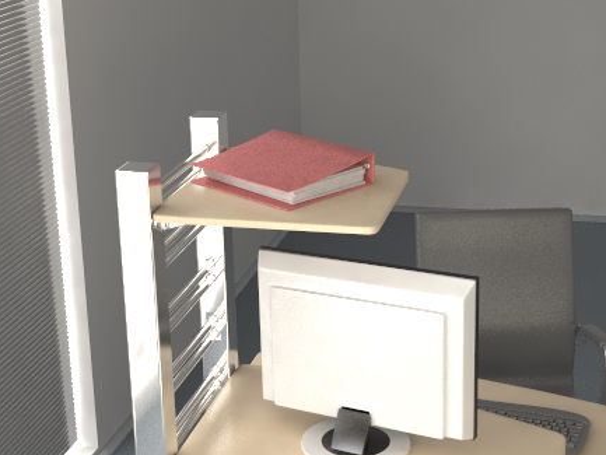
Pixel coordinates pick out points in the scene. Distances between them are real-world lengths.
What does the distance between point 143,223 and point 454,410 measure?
2.56 ft

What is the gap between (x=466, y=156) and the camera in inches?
279

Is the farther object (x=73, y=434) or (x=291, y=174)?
(x=73, y=434)

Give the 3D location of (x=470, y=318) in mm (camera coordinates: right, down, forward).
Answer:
(354, 191, 2640)

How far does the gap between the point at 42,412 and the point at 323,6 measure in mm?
3486

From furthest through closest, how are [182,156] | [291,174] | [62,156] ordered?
[182,156], [62,156], [291,174]

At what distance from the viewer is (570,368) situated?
12.9 ft

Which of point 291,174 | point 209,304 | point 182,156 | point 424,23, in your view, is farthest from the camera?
point 424,23

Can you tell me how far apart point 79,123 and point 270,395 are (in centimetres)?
167

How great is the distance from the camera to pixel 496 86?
6916 mm

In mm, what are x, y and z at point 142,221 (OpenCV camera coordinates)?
(-334, -12, 2570)

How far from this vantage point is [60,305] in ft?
14.2

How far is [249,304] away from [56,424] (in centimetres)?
174

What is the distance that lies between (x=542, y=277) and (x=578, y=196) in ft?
10.7

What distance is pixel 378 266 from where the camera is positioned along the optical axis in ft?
8.91

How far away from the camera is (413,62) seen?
6.98m

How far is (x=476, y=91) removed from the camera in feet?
22.8

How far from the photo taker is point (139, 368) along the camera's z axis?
2685 mm

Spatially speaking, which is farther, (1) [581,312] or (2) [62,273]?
(1) [581,312]

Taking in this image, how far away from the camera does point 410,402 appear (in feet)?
8.94

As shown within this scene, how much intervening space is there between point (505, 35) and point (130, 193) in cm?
461

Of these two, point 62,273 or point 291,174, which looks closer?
point 291,174

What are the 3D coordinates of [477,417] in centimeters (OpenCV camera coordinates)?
(41, 44, 293)
